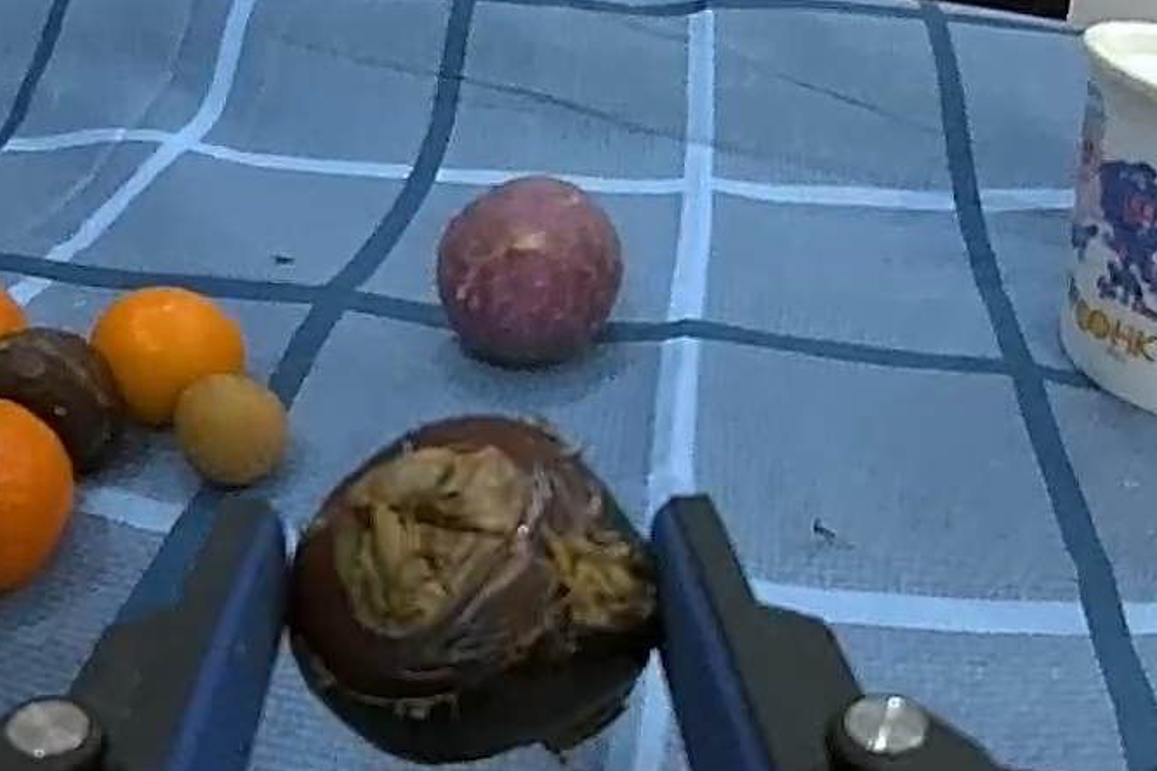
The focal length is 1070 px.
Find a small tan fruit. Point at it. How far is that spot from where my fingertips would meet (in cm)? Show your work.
Where the fingertips would meet: pixel (465, 552), depth ~ 12.9 cm
Small tan fruit: pixel (230, 424), depth ~ 24.0 cm
Ahead = object depth - fingertip depth = 24.0 - 12.9 = 11.1 cm
Right of the fingertips ~ -5.3 cm
Down from the fingertips ~ 0.2 cm
Straight-line distance = sqrt(ahead**2 + right**2 + down**2) = sqrt(11.1**2 + (-5.3)**2 + 0.2**2) = 12.3 cm
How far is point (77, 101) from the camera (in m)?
0.472
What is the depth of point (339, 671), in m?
0.108
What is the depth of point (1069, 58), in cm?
39.6
